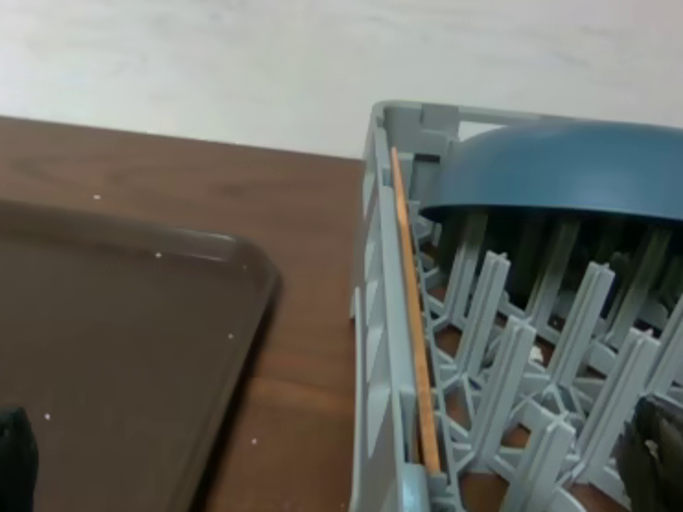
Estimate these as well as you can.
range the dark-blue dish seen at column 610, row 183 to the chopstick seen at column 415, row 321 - 11 centimetres
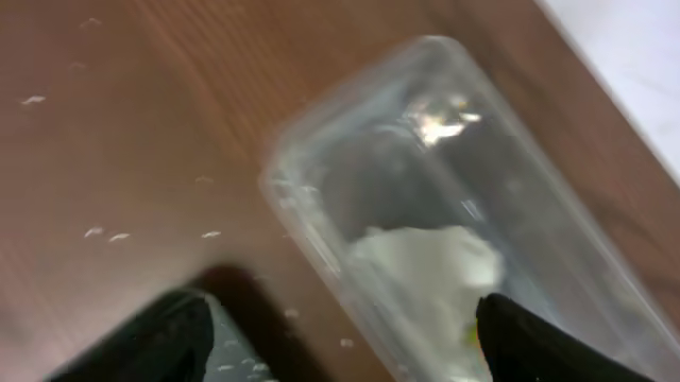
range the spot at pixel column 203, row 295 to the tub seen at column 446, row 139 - 25 centimetres
